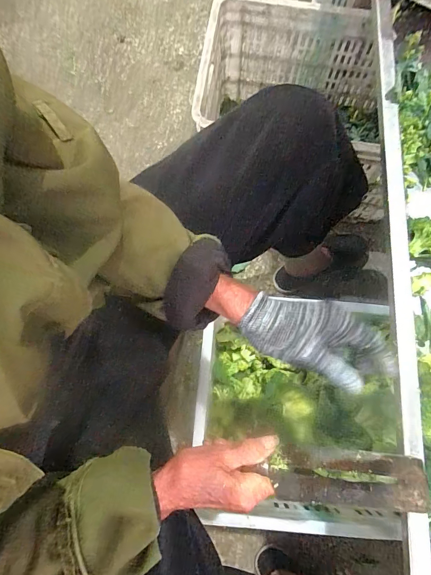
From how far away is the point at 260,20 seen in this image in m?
0.78

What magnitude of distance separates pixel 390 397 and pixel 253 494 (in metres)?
0.36

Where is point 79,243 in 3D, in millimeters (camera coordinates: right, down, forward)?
(-127, -37, 324)

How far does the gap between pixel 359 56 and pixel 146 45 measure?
23.42 inches

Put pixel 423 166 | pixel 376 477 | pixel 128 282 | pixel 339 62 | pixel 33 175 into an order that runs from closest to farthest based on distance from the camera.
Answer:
pixel 33 175 → pixel 376 477 → pixel 128 282 → pixel 423 166 → pixel 339 62

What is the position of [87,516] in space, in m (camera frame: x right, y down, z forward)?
(-0.117, 0.212, 0.285)

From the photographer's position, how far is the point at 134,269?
35.6 centimetres

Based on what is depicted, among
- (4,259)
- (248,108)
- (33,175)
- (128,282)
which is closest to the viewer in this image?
(4,259)

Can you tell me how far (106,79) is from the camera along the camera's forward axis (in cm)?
101.2

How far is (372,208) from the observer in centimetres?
83.6

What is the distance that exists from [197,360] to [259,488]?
1.614ft

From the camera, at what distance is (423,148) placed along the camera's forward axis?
1.596 feet

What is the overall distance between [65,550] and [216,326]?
0.47 m

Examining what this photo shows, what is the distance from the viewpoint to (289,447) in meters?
0.34

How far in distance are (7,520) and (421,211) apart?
0.60 m

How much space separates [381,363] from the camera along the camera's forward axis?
0.32 metres

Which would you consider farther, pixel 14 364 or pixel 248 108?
pixel 248 108

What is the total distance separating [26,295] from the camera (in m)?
0.19

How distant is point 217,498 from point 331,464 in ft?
0.39

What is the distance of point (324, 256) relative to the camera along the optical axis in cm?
83.1

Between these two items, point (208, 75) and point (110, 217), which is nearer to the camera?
point (110, 217)

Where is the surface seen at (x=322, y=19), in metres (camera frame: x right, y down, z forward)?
(0.223, -0.542, 0.750)

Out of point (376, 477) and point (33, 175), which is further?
point (376, 477)
